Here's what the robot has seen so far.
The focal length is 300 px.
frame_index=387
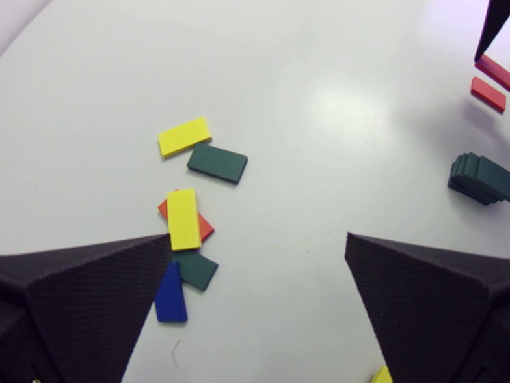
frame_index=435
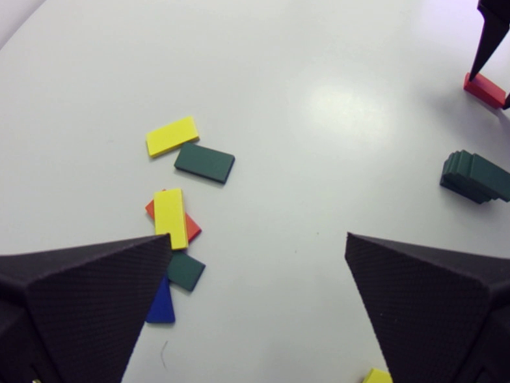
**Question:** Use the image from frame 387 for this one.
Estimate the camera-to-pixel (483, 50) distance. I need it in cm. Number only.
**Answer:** 16.3

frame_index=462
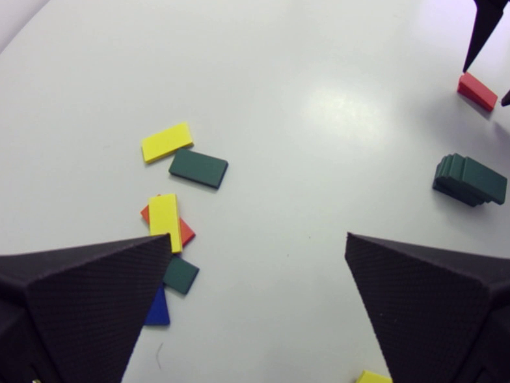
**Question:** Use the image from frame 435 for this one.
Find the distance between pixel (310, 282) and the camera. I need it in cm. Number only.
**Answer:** 18.2

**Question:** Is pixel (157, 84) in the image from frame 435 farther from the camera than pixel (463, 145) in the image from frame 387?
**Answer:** yes

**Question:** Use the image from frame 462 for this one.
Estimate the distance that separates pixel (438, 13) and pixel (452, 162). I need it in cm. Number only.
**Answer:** 22.3

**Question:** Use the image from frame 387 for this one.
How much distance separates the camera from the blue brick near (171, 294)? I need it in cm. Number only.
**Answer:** 18.6

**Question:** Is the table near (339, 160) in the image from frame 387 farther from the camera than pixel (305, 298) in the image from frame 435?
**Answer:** yes

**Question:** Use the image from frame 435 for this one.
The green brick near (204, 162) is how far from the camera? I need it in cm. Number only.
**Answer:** 21.2

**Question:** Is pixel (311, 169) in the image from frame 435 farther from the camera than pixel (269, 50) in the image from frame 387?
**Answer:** no

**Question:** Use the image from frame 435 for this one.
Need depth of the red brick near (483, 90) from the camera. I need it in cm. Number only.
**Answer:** 20.0

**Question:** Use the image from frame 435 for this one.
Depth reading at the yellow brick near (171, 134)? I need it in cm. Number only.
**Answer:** 22.2

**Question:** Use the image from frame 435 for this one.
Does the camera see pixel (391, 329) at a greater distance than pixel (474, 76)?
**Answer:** no

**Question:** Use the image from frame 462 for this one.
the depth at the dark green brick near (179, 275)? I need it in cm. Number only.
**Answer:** 19.1

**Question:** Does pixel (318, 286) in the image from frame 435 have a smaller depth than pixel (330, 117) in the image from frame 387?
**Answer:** yes

